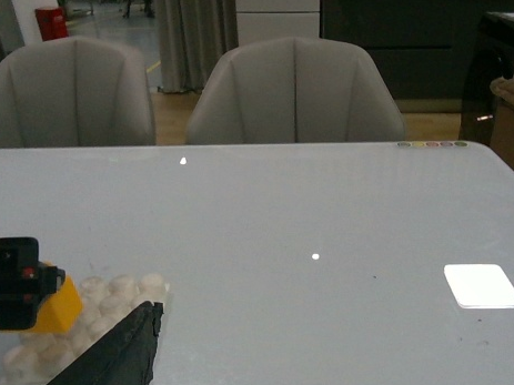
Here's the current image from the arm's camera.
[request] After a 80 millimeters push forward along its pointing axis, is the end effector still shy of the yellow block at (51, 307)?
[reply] yep
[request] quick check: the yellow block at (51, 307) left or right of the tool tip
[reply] left
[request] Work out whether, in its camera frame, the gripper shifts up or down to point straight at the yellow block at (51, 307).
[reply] down
